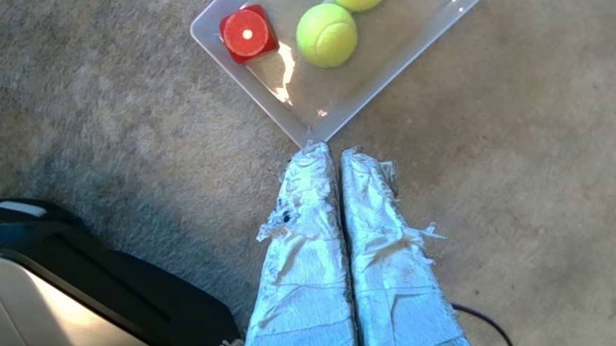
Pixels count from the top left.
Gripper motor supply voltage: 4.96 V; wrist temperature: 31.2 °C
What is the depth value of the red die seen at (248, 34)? Along the camera's viewing axis, the red die seen at (248, 34) is 48.0 cm out.
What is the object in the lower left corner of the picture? It is a black and grey object with a smooth, hard-looking surface, only partly in view.
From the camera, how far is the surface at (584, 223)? From the viewpoint of this photo, the surface at (584, 223) is 59.9 cm away.
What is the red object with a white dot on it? It is a red die.
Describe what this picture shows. Two gripper fingers wrapped in worn silver tape point toward a clear plastic bin holding a red die and two tennis balls, on a brownish-grey floor with a black and grey object at the lower left.
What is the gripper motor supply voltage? 4.96 V
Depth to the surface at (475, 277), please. The picture puts the surface at (475, 277) at a depth of 61.3 cm.
